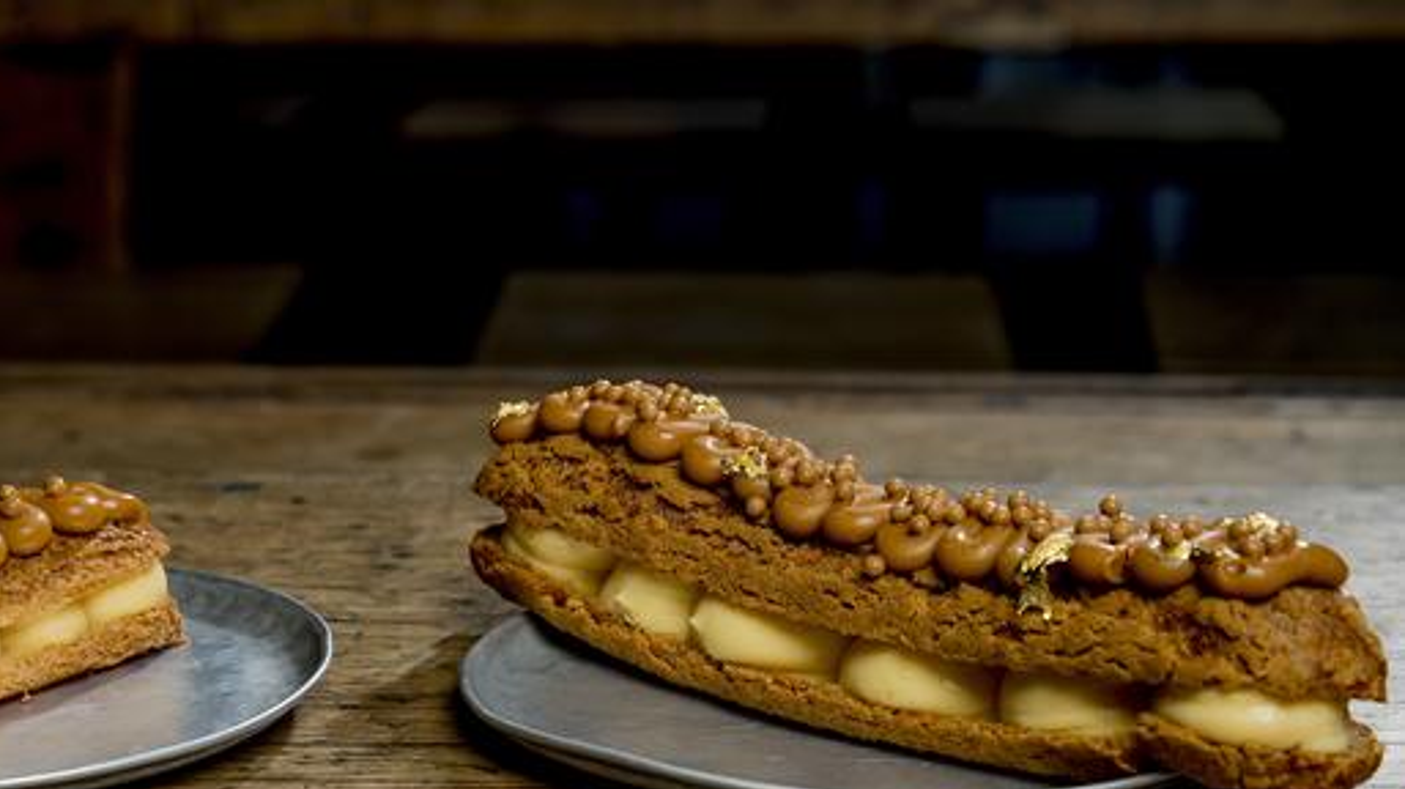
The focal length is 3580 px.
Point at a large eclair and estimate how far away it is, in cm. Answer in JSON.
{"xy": [932, 604], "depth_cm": 85.9}
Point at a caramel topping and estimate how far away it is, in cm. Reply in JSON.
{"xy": [924, 513], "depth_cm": 87.1}
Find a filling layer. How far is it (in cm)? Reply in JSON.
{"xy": [921, 672], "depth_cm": 86.8}
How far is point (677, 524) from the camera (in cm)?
90.2
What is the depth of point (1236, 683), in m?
0.827
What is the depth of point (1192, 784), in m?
0.863
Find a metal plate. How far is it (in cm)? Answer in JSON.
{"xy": [729, 741], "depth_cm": 88.2}
